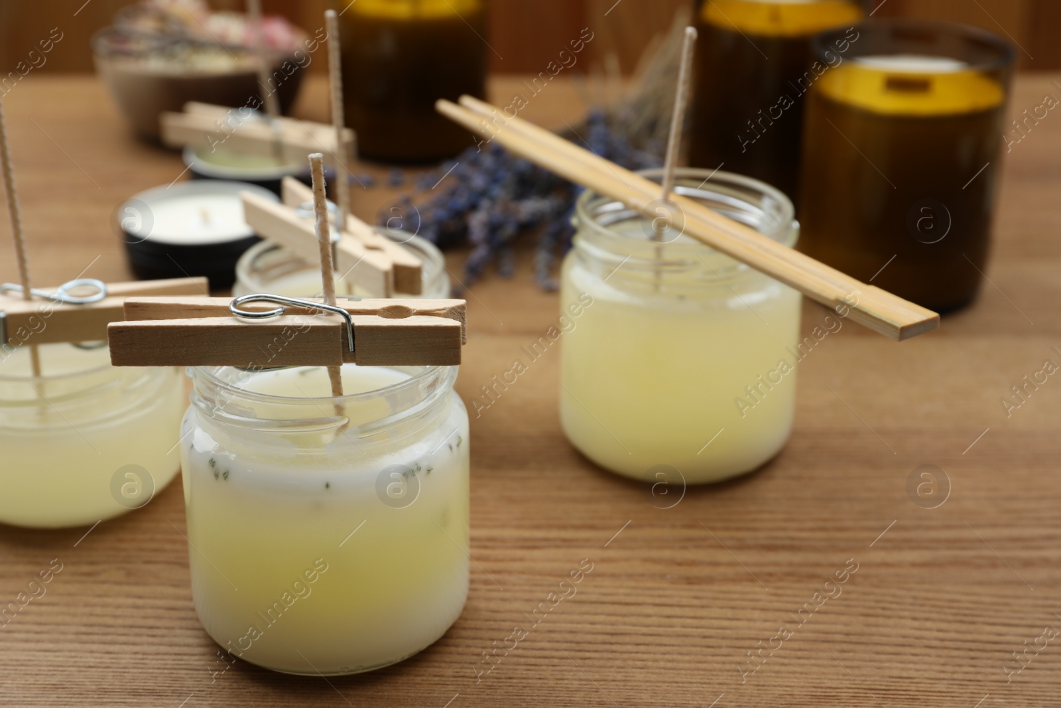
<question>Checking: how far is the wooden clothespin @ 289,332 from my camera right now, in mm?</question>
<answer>Around 327mm.</answer>
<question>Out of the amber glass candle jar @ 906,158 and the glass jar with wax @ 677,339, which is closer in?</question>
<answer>The glass jar with wax.</answer>
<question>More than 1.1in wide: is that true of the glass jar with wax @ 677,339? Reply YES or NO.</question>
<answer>YES.</answer>
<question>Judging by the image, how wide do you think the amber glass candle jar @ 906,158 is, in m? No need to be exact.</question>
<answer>Around 0.08m.</answer>
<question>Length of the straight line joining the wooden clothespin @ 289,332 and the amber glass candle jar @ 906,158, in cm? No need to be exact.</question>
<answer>Around 22cm.</answer>
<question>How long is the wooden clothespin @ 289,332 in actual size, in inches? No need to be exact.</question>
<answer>Around 3in.</answer>
